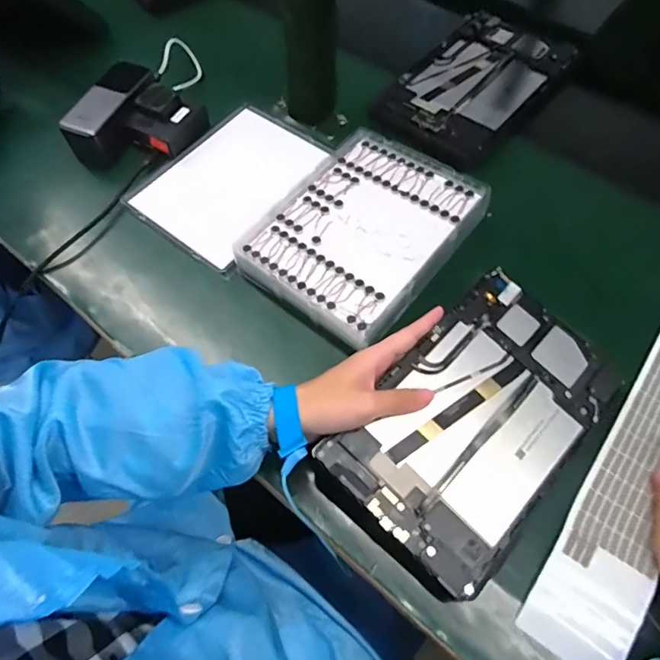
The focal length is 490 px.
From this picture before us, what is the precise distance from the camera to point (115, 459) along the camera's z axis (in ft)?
1.19

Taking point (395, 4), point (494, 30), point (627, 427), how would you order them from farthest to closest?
1. point (395, 4)
2. point (494, 30)
3. point (627, 427)

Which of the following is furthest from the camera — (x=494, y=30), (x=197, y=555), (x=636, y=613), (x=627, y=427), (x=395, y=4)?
(x=395, y=4)

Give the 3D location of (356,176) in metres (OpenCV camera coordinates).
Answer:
(0.027, -0.164, 0.533)

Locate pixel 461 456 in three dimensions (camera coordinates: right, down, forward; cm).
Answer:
(10.2, 9.9, 37.9)

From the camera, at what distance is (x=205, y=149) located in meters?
0.62

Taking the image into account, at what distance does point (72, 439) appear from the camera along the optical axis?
0.35 meters

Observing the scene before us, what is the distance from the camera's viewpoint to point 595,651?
0.35m

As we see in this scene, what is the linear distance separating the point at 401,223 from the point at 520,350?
0.17 m

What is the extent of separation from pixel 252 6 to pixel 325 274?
585 mm

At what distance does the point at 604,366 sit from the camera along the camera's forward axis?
1.398 ft

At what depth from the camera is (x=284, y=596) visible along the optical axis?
495mm

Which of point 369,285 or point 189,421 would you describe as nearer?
point 189,421

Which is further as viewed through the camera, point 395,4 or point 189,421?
point 395,4

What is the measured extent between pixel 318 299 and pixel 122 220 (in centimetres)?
26.1

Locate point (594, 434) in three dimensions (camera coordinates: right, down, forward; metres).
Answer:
(0.227, 0.090, 0.425)

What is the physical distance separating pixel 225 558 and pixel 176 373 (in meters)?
0.22

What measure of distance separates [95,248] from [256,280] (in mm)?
204

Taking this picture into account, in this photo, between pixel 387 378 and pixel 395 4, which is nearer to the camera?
pixel 387 378

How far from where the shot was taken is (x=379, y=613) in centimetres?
55.5

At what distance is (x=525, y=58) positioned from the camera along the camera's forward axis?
65.9 cm

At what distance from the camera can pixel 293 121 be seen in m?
0.64

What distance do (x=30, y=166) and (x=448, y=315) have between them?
56.4 centimetres
